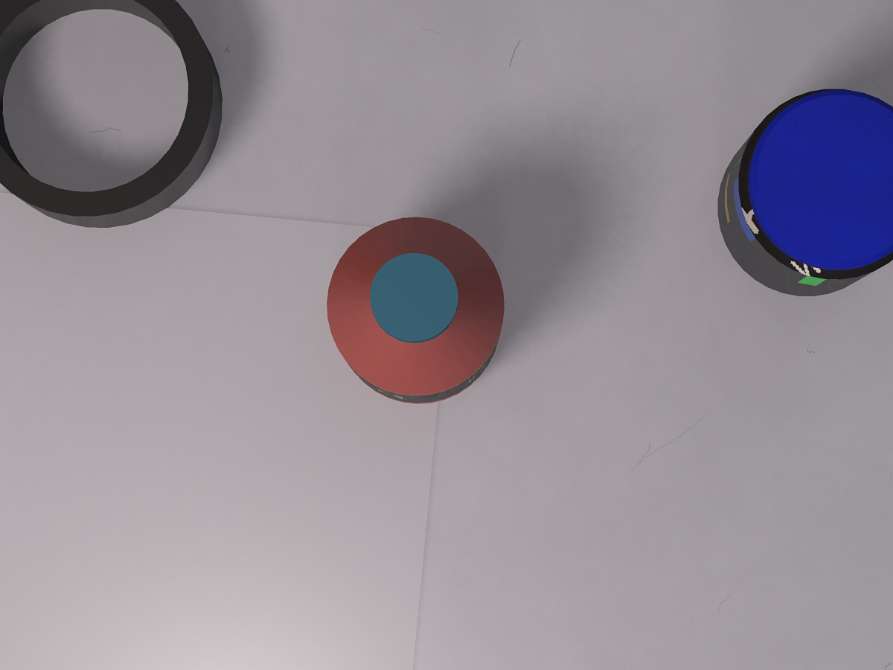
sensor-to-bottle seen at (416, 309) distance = 108.4 cm.
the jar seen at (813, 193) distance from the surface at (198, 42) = 23.9 cm.
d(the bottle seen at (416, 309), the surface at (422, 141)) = 16.7 cm.
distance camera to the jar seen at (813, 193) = 111.9 cm.
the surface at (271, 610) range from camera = 122.7 cm.
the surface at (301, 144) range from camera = 123.8 cm.
